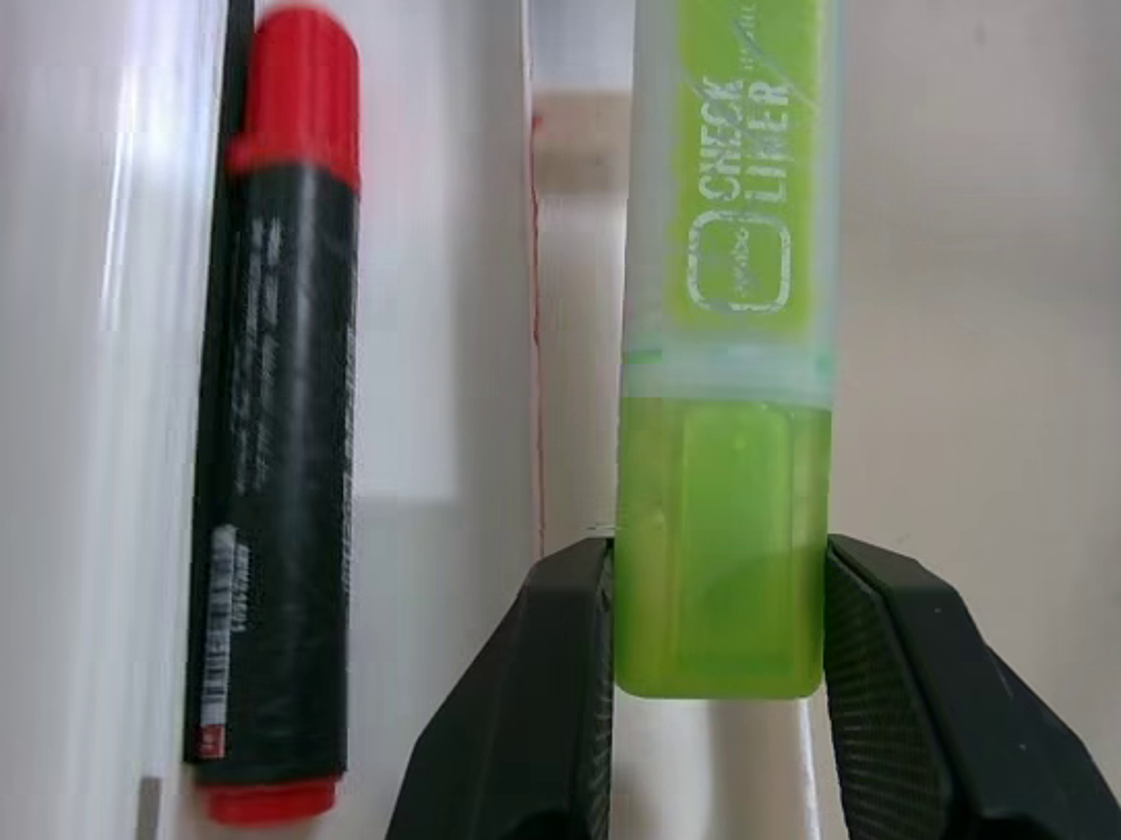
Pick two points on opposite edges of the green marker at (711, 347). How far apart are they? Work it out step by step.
Physical size ≈ 2.5 cm
Edge pixels: (623, 345), (834, 352)
Apparent size = sqrt((834 - 623)^2 + (352 - 345)^2) = 211 px
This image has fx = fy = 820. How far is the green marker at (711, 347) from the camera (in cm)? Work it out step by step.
Depth = focal length * physical size / apparent size = 820 * 2.5 / 211 = 9.7 cm
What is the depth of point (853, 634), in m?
0.08
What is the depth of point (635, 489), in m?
0.10
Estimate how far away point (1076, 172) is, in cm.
15.9
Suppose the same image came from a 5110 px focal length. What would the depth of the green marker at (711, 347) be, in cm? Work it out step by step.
Depth = focal length * physical size / apparent size = 5110 * 2.5 / 211 = 60.5 cm
